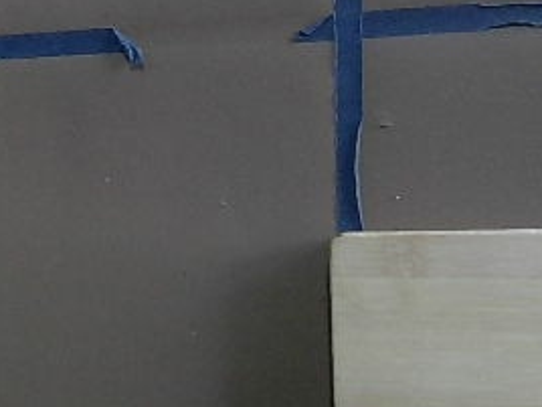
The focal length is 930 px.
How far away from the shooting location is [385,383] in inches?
12.74

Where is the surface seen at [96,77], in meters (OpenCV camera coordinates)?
(-0.068, -0.049, 0.355)

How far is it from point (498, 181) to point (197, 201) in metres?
0.107

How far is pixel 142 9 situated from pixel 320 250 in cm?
11.3

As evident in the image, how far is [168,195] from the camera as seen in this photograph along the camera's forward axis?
1.150 feet

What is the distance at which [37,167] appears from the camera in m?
0.358

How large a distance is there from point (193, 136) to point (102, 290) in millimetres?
68

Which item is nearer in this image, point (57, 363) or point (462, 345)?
point (462, 345)

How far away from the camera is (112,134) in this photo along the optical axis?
1.161 feet

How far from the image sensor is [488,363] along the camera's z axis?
319 millimetres

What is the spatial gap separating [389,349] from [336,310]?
0.83 inches

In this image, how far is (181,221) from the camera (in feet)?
1.148

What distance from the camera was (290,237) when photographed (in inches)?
13.56

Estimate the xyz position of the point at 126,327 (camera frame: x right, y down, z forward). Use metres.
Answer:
(-0.055, 0.047, 0.352)

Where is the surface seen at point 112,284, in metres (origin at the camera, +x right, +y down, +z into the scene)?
(-0.060, 0.031, 0.353)

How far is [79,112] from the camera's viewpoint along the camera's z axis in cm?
35.6

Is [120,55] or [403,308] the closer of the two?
[403,308]

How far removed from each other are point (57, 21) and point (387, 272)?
158 mm

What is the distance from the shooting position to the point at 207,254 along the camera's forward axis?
34.9 cm

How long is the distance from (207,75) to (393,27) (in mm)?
70
